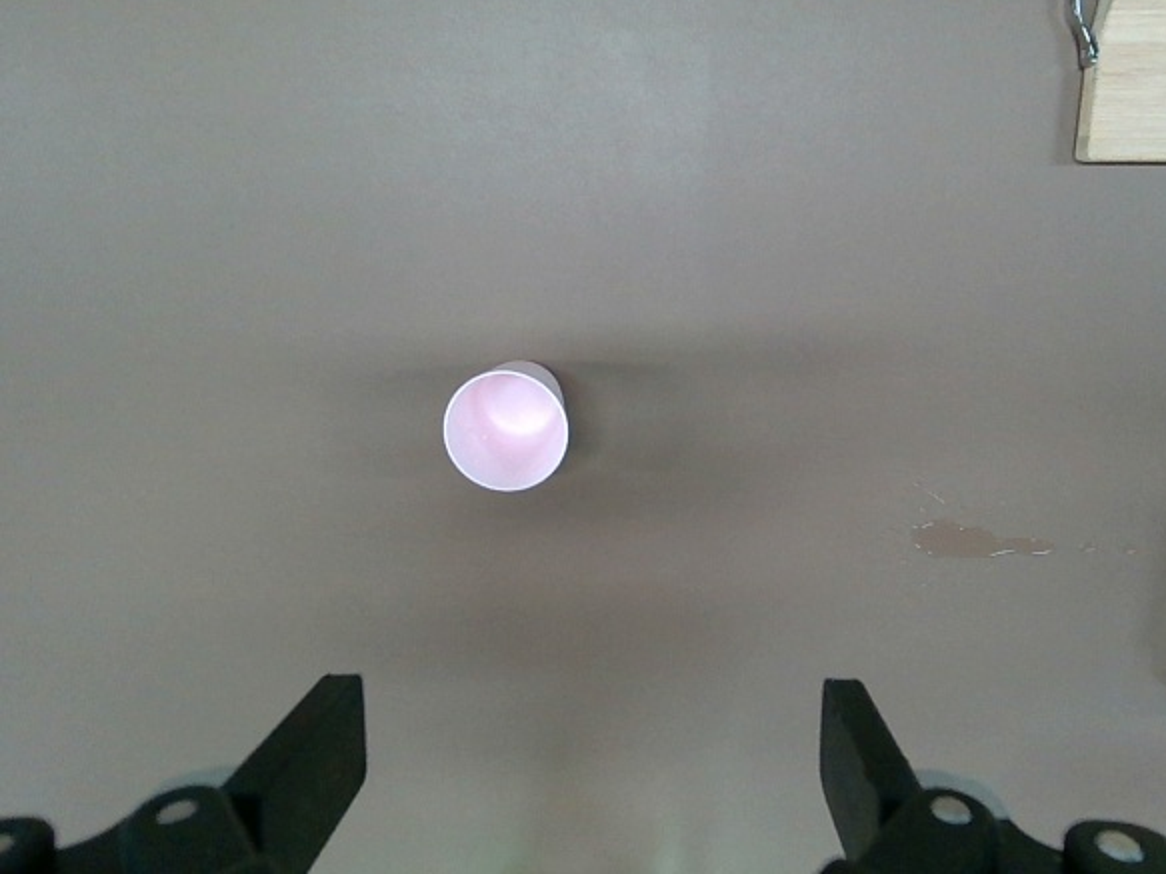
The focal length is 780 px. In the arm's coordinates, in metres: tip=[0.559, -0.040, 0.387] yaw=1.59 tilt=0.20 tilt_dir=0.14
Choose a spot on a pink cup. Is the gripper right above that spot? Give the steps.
Pink cup: at (505, 419)
Going straight down, the gripper lands at: (615, 332)
Offset right in the image ≈ -0.080 m
Offset up in the image ≈ -0.057 m
Image right, in the arm's axes = (cos(yaw), sin(yaw)) = (cos(1.59), sin(1.59)) = (-0.019, 1.000)
Image up, in the arm's axes = (-sin(yaw), cos(yaw)) = (-1.000, -0.019)
Move = offset right × image right + offset up × image up = -0.080 × (-0.019, 1.000) + (-0.057) × (-1.000, -0.019) = (0.059, -0.079) m
Goal = tip + move = (0.559, -0.040) + (0.059, -0.079) = (0.618, -0.119) m
Distance to move = √(0.059² + (-0.079)²) = 0.099 m
Lined up (within 0.02 m)? 0.099 ≥ 0.02, so no
